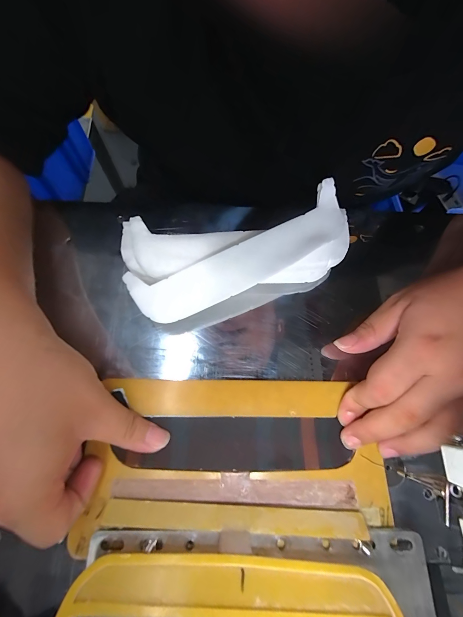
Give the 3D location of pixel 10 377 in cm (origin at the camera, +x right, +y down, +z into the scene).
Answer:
(-11.8, 3.7, 13.8)

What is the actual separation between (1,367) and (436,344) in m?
0.260

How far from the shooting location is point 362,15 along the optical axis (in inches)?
8.62

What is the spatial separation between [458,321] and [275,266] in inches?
5.09

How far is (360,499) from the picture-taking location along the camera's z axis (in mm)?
188

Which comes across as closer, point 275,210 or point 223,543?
point 223,543

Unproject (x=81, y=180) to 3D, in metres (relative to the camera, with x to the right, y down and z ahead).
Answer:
(-0.351, -0.299, 0.602)

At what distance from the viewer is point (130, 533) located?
17.0 centimetres

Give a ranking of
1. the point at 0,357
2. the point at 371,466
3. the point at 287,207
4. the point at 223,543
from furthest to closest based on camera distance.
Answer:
the point at 287,207, the point at 371,466, the point at 223,543, the point at 0,357

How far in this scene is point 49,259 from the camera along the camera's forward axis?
0.251 metres

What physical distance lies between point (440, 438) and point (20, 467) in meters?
0.249

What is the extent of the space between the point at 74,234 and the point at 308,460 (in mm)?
301

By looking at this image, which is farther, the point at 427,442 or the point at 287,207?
the point at 287,207

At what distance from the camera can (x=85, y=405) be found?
0.160m

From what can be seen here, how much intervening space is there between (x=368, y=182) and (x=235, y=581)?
13.45 inches

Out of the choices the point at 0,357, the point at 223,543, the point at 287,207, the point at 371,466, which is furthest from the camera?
the point at 287,207

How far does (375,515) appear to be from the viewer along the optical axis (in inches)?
7.25

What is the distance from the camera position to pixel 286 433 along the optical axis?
0.667 ft

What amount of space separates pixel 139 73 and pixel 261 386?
1.108 ft

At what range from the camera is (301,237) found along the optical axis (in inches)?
8.71

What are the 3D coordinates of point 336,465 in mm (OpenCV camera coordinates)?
(80, 120, 196)

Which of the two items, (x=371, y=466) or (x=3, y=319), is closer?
(x=3, y=319)

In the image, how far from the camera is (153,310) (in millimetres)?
210
